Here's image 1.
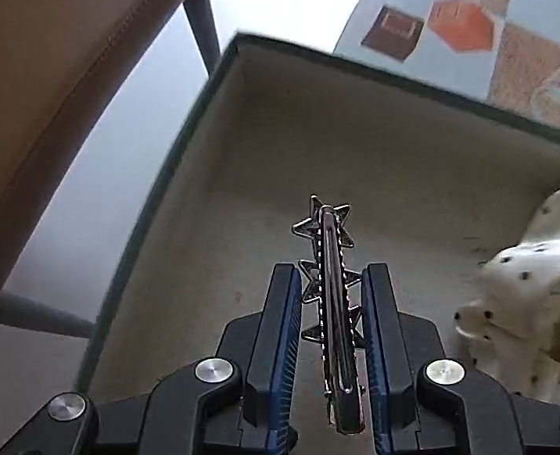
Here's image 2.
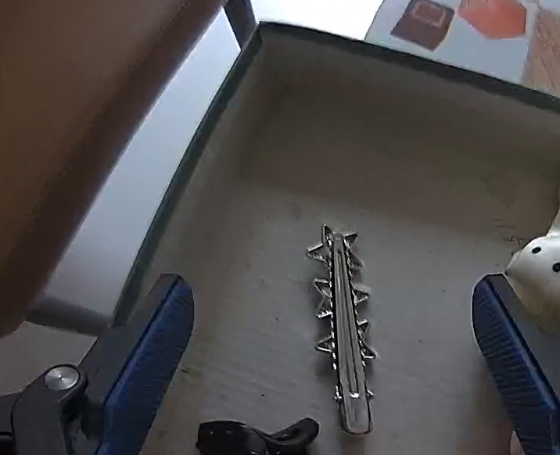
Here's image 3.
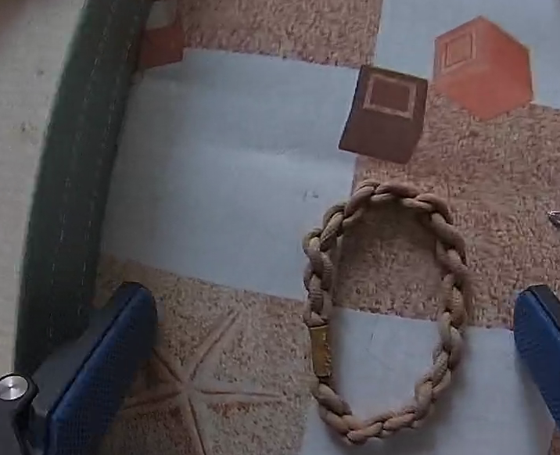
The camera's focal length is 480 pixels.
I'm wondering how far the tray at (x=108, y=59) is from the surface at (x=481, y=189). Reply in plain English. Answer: A string stretched from the surface at (x=481, y=189) to the tray at (x=108, y=59) would measure 10.5 centimetres.
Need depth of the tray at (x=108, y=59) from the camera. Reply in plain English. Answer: The camera is separated from the tray at (x=108, y=59) by 11.7 centimetres.
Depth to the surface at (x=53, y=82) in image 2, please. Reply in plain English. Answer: The z-distance from the camera to the surface at (x=53, y=82) in image 2 is 34.6 centimetres.
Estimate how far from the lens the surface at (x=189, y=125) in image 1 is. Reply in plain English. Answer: The camera depth at the surface at (x=189, y=125) in image 1 is 13.7 centimetres.
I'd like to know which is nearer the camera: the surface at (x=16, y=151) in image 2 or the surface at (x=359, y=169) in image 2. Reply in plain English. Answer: Measured from the camera, the closer of the surface at (x=16, y=151) in image 2 and the surface at (x=359, y=169) in image 2 is the surface at (x=359, y=169) in image 2.
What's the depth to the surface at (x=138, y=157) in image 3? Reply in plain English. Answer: By my estimate, the surface at (x=138, y=157) in image 3 is 13.1 centimetres from the camera.
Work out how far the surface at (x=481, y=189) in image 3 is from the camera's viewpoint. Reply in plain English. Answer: In camera coordinates, the surface at (x=481, y=189) in image 3 has a depth of 11.8 centimetres.
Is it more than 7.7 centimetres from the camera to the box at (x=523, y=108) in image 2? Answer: yes
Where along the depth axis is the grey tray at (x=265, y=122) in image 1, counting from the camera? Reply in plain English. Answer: The z-distance from the camera to the grey tray at (x=265, y=122) in image 1 is 16.4 centimetres.
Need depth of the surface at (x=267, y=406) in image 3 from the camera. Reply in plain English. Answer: The camera depth at the surface at (x=267, y=406) in image 3 is 11.8 centimetres.
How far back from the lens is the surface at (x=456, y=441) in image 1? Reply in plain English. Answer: By my estimate, the surface at (x=456, y=441) in image 1 is 6.9 centimetres from the camera.
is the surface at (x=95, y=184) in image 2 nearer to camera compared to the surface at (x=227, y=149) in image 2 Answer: no
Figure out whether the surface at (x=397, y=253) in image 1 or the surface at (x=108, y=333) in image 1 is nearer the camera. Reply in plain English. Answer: In the comparison between the surface at (x=108, y=333) in image 1 and the surface at (x=397, y=253) in image 1, the closer to the camera is the surface at (x=108, y=333) in image 1.
